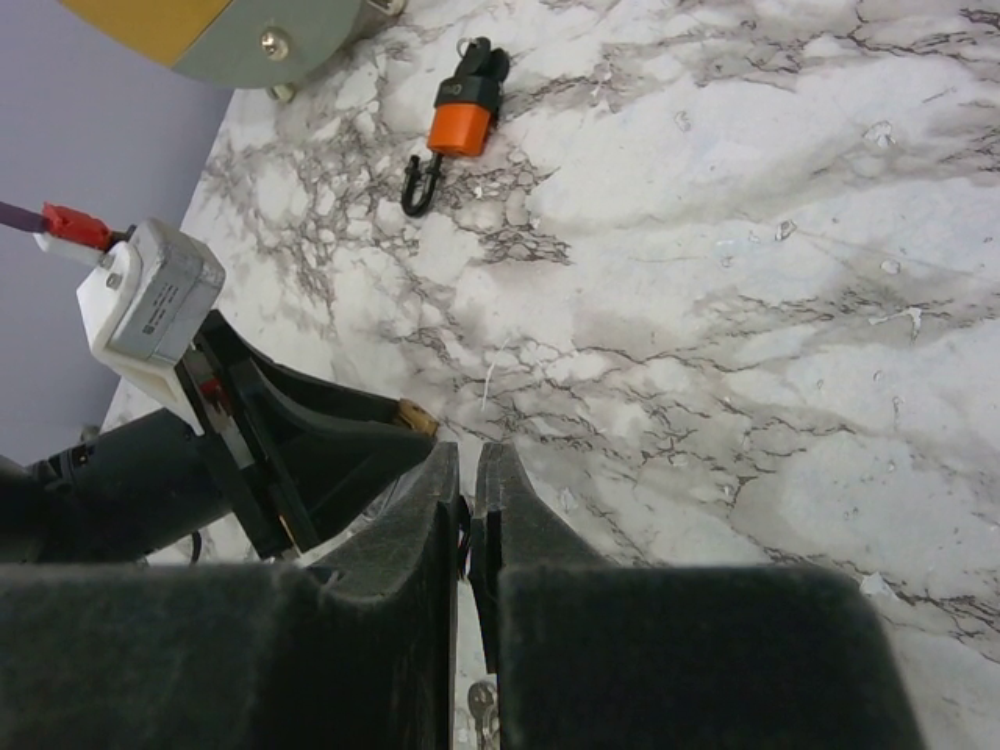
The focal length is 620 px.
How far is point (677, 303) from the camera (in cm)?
26.5
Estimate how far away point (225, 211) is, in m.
0.61
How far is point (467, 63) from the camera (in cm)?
37.2
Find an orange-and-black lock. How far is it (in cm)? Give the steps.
Location: (466, 105)
Opposite edges: (423, 214), (491, 44)
Apparent size = √((491 - 423)² + (214 - 44)²) = 183 px
Actual size ≈ 10.8 cm
Depth = focal length · actual size / apparent size = 620 · 10.8 / 183 = 36.6 cm
